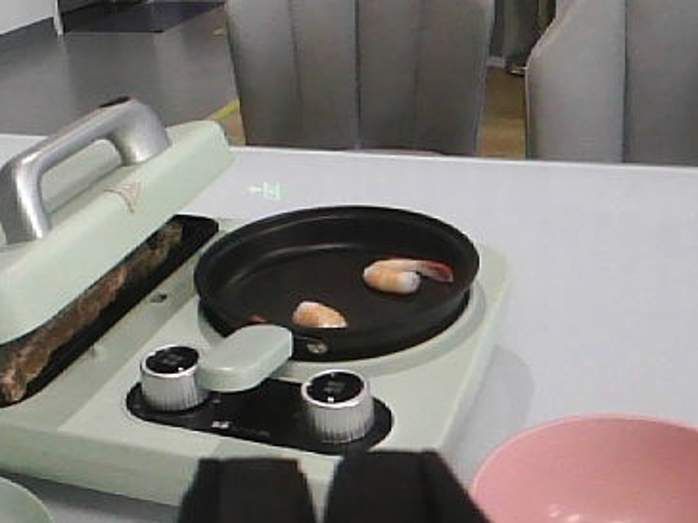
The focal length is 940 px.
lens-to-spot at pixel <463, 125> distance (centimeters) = 175
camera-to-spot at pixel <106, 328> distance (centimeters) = 52
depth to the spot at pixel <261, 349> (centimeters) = 42
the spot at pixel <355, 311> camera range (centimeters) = 53
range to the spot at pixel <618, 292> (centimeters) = 66
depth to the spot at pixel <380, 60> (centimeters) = 181
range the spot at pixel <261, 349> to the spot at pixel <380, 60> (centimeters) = 145
